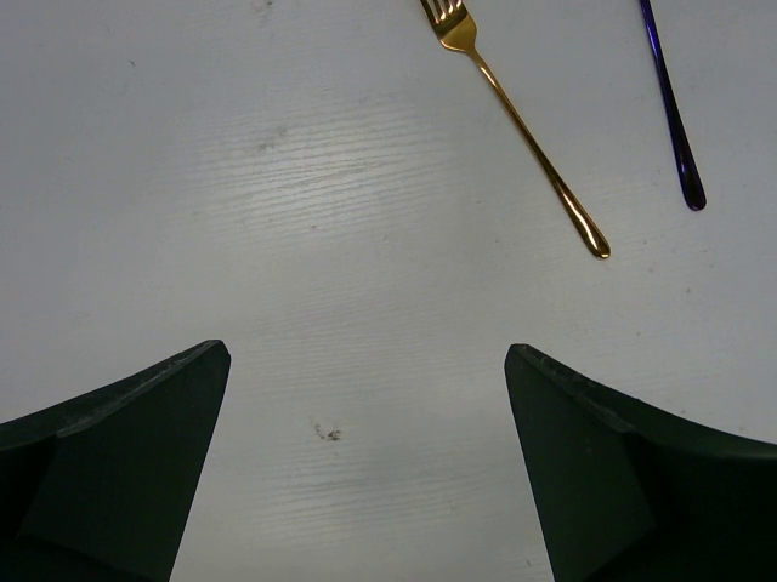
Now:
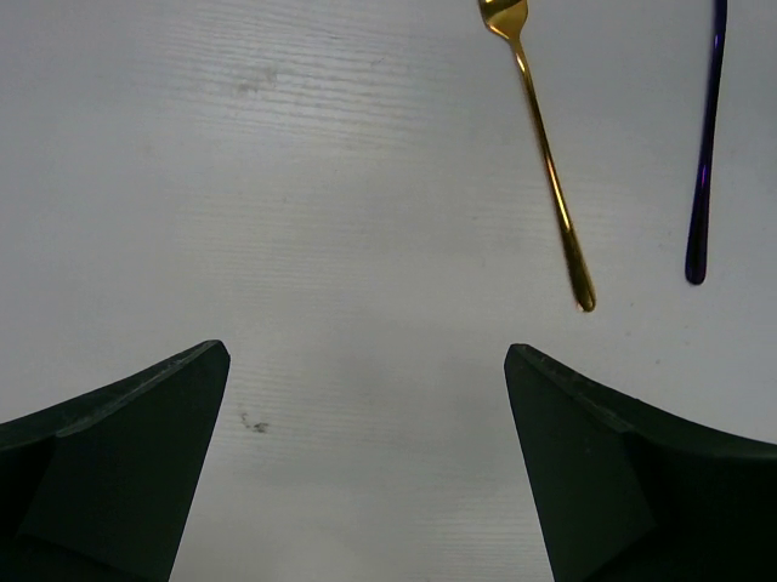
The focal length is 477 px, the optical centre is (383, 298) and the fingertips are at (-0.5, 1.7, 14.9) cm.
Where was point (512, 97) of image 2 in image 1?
[483, 97]
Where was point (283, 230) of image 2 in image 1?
[318, 252]
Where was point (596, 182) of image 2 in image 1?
[577, 145]
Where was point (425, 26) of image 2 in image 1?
[395, 61]
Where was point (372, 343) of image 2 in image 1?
[415, 335]
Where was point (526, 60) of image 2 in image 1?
[486, 64]
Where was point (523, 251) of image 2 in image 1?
[529, 220]
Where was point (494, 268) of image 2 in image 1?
[507, 241]
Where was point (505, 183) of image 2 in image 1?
[497, 167]
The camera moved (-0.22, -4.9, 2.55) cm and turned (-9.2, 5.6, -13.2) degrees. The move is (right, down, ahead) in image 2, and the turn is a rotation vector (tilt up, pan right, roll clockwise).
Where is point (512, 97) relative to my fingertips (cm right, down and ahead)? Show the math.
Same point in image 1: (483, 97)
Lens distortion: small
Corrected for the turn = (483, 97) rotated by (9.2, -5.6, 13.2) degrees = (496, 31)
Shift in y = 31 - 97 = -66 px
Pixels from centre = 31 - 298 = -267 px
Depth = (focal length × move down - pixels from centre × move ahead) / shift = (477 × (-4.9) - (-267) × 2.55) / (-66) = (-2337.3 - (-680.85)) / (-66) = -1656.45 / (-66) = 25.1 cm
Right of the camera = (x - centre x) × depth / focal length = (512 - 383) × 25.1 / 477 = 6.8 cm
Down from the camera = (y - centre y) × depth / focal length = (97 - 298) × 25.1 / 477 = -10.6 cm
Offset = (right, down, depth) - fingertips = (6.8, -10.6, 25.1) - (-0.5, 1.7, 14.9) = (7.3, -12.3, 10.2) cm
If I closed now, would that point be between the fingertips? no
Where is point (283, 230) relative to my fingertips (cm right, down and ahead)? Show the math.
Same point in image 1: (318, 252)
Lens distortion: small
Corrected for the turn = (318, 252) rotated by (9.2, -5.6, 13.2) degrees = (289, 152)
Shift in y = 152 - 230 = -78 px
Pixels from centre = 152 - 298 = -146 px
Depth = (focal length × move down - pixels from centre × move ahead) / shift = (477 × (-4.9) - (-146) × 2.55) / (-78) = (-2337.3 - (-372.3)) / (-78) = -1965 / (-78) = 25.2 cm
Right of the camera = (x - centre x) × depth / focal length = (283 - 383) × 25.2 / 477 = -5.3 cm
Down from the camera = (y - centre y) × depth / focal length = (230 - 298) × 25.2 / 477 = -3.6 cm
Offset = (right, down, depth) - fingertips = (-5.3, -3.6, 25.2) - (-0.5, 1.7, 14.9) = (-4.8, -5.3, 10.3) cm
If I closed now, would that point be between the fingertips? no
